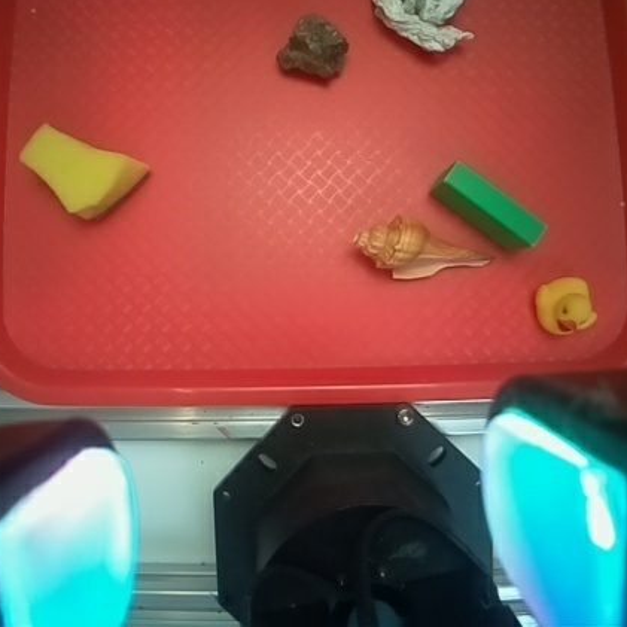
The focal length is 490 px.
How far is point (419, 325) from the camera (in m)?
0.290
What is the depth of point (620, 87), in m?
0.294
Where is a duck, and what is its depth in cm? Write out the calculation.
Location: (566, 306)
Opposite edges: (537, 313), (591, 298)
Apparent size = √((591 − 537)² + (313 − 298)²) = 56 px
True size ≈ 3.0 cm
Distance from the camera = focal length × true size / apparent size = 490 × 3.0 / 56 = 26.2 cm
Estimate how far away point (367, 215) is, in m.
0.291
